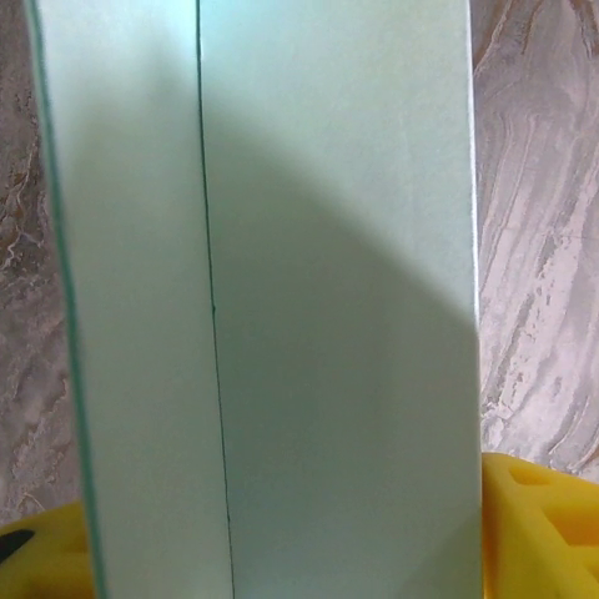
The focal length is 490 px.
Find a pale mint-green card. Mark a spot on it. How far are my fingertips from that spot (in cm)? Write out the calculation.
Where the fingertips would meet: at (354, 484), depth ≈ 9.3 cm
Pale mint-green card: at (262, 159), depth ≈ 6.8 cm
Forward = object depth - fingertip depth = 6.8 - 9.3 = -2.5 cm
Right of the fingertips ≈ -1.3 cm
Down from the fingertips ≈ -5.5 cm
Distance = √(forward² + right² + down²) = √((-2.5)² + (-1.3)² + (-5.5)²) = 6.2 cm
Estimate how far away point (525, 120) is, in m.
0.160
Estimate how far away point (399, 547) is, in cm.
7.2
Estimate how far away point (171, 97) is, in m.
0.061
